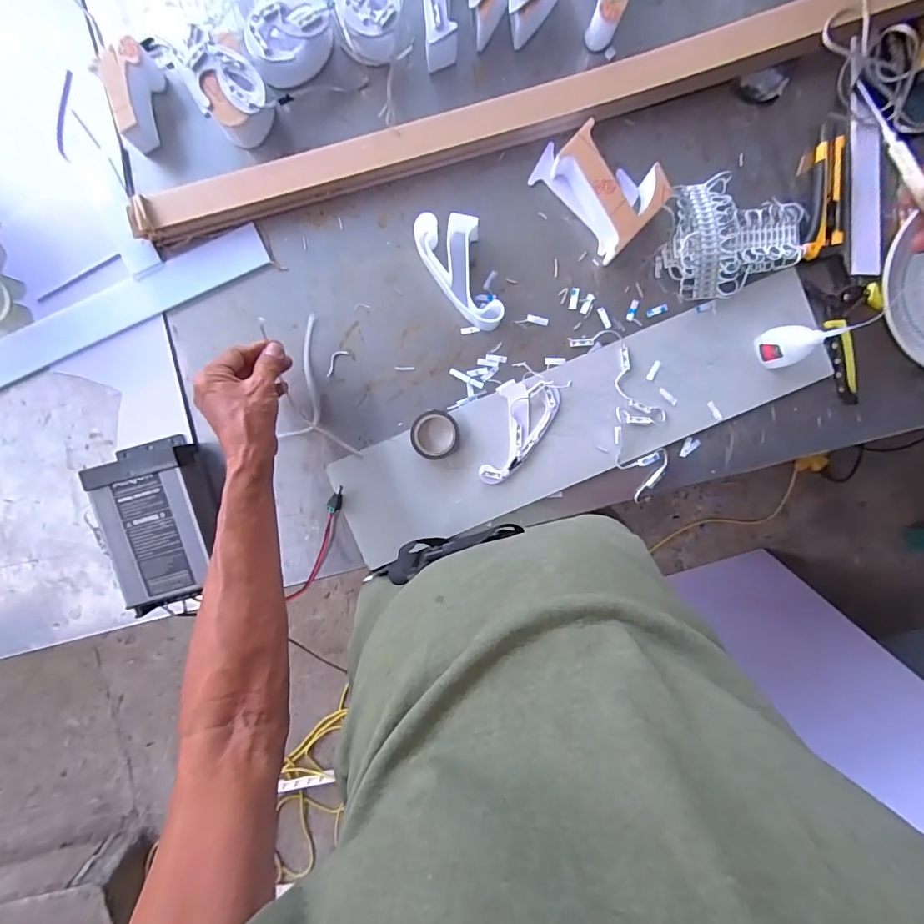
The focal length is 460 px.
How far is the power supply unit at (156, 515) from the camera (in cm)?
54.0
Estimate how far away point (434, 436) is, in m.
0.539
